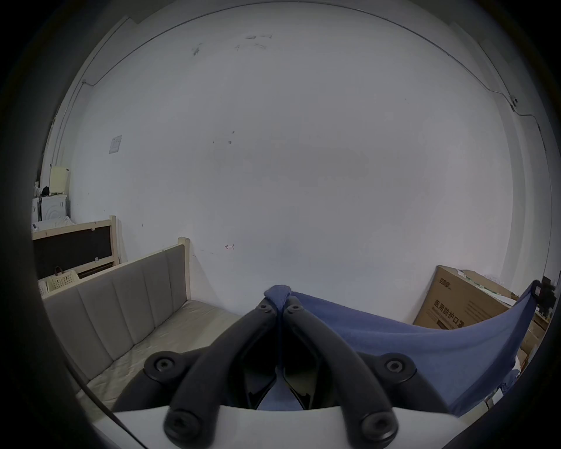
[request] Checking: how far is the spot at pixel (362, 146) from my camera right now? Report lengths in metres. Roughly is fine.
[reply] 0.70m
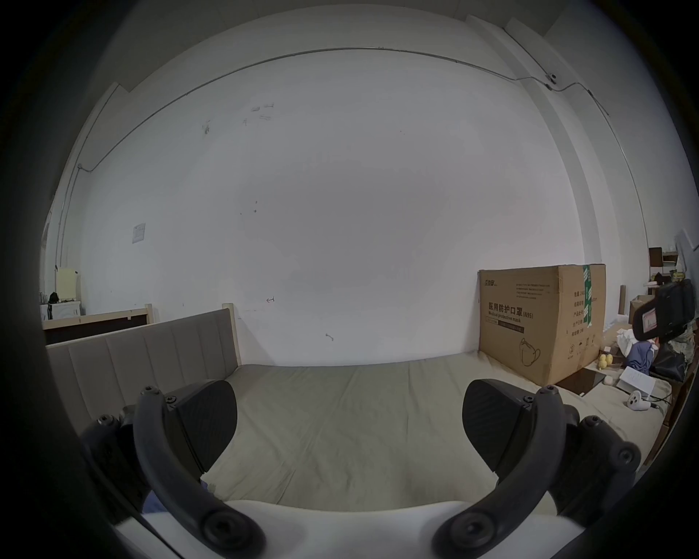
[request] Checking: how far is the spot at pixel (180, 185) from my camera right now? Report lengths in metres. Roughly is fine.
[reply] 1.14m
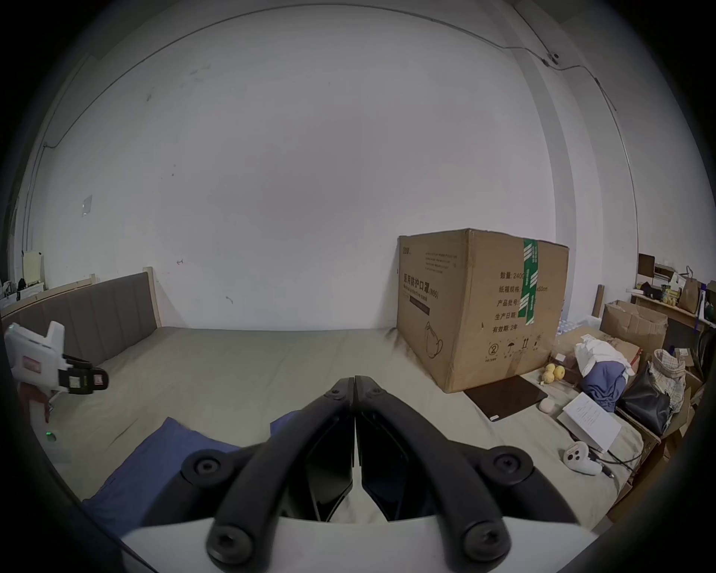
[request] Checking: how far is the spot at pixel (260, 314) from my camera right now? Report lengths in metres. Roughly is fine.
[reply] 1.07m
